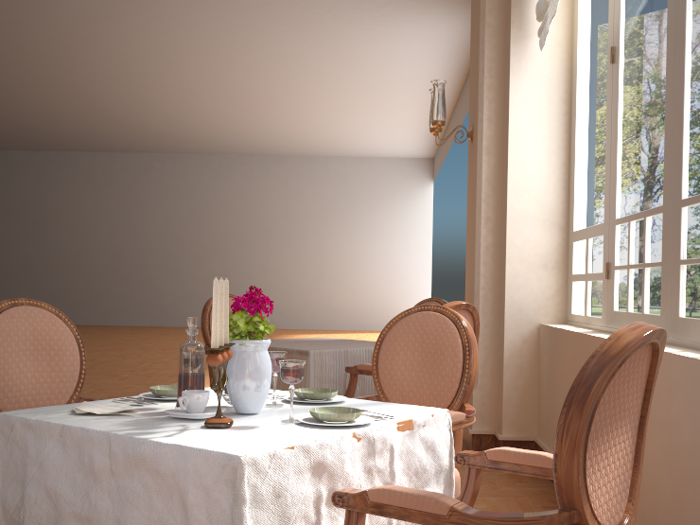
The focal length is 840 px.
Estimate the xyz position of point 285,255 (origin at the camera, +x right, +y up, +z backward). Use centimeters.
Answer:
(-149, 15, -1943)

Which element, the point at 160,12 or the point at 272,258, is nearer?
the point at 160,12

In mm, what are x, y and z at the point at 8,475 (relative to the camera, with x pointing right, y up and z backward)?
(-770, -482, -1901)

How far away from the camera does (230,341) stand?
1962 mm

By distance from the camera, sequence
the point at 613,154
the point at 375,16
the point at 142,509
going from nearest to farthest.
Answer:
the point at 142,509 < the point at 613,154 < the point at 375,16

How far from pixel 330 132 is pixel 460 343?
46.4 ft

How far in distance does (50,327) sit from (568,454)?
1802 millimetres

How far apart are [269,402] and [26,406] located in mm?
825

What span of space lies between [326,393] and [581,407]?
94cm

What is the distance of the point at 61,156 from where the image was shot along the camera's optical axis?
1969cm

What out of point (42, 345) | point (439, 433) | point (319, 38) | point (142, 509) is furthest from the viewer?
point (319, 38)

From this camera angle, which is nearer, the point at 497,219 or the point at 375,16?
the point at 497,219

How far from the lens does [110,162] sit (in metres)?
19.7

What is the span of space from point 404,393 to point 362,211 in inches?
658

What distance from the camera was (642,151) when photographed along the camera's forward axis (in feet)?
11.2

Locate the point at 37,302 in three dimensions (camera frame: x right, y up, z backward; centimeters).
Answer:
(-97, -12, -264)

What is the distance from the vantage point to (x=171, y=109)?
14.7 metres

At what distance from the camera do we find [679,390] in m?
2.47

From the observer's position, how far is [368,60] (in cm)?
1122

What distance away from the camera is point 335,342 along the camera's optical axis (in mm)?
4591

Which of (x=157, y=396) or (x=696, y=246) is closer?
(x=157, y=396)

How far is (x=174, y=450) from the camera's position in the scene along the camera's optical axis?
1.59 meters

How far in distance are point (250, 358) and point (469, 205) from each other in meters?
3.56
